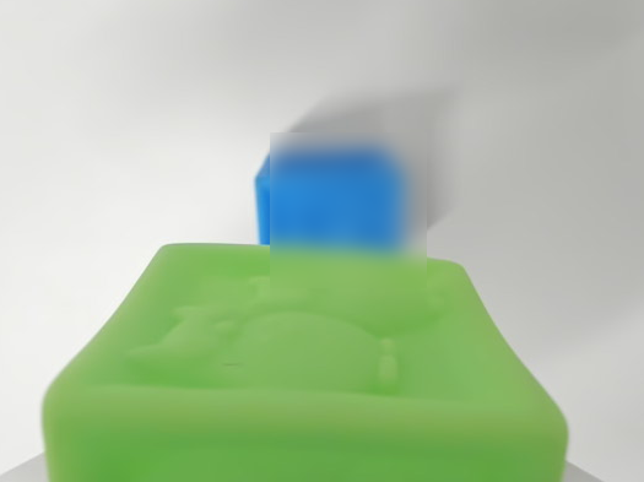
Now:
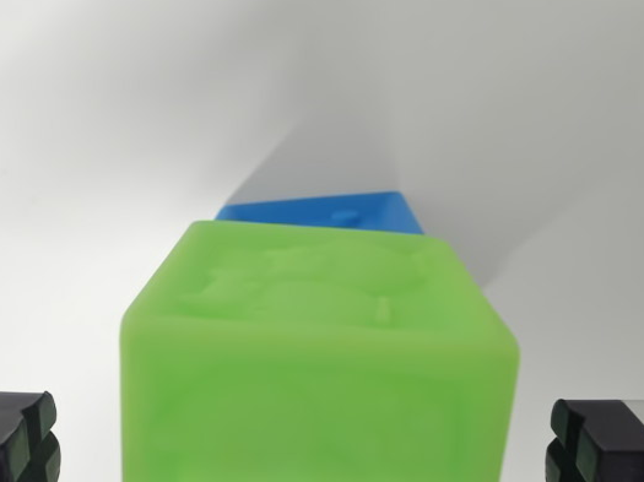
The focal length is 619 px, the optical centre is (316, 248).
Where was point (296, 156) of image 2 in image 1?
[317, 123]
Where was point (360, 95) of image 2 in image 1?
[361, 83]
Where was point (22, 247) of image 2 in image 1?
[129, 179]
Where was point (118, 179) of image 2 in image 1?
[197, 135]
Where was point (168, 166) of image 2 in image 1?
[231, 126]
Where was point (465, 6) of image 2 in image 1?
[431, 28]
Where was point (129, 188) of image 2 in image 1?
[204, 141]
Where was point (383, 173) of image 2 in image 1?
[374, 136]
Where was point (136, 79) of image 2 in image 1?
[214, 67]
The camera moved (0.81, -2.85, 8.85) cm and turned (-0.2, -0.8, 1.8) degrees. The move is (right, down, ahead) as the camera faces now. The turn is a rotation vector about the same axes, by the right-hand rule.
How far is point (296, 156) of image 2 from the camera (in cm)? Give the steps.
In image 1: (317, 123)
Lens distortion: small
Without the rotation = (317, 123) rotated by (0.2, 0.8, -1.8) degrees = (322, 121)
Disparity in y = 121 - 156 = -35 px
Pixels from centre = 121 - 248 = -127 px
Depth = (focal length * move down - pixels from centre * move ahead) / disparity = (619 * (-2.85) - (-127) * 8.85) / (-35) = (-1764.15 - (-1123.95)) / (-35) = -640.2 / (-35) = 18.3 cm
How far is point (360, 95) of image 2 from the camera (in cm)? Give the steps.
In image 1: (361, 83)
Lens distortion: small
Without the rotation = (361, 83) rotated by (0.2, 0.8, -1.8) degrees = (364, 79)
Disparity in y = 79 - 95 = -16 px
Pixels from centre = 79 - 248 = -169 px
Depth = (focal length * move down - pixels from centre * move ahead) / disparity = (619 * (-2.85) - (-169) * 8.85) / (-16) = (-1764.15 - (-1495.65)) / (-16) = -268.5 / (-16) = 16.8 cm
